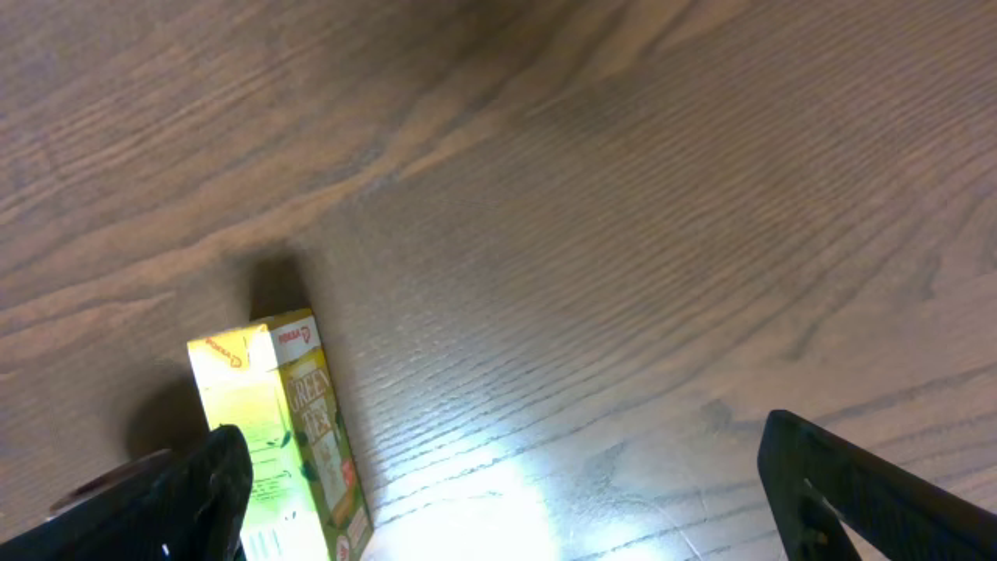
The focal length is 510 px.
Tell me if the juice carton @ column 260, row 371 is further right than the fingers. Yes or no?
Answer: No.
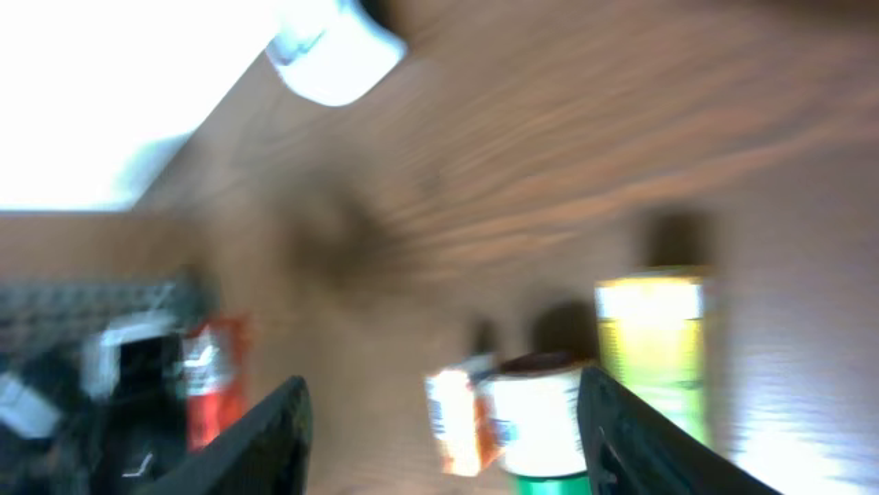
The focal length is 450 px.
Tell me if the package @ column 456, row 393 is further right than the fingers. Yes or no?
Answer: Yes.
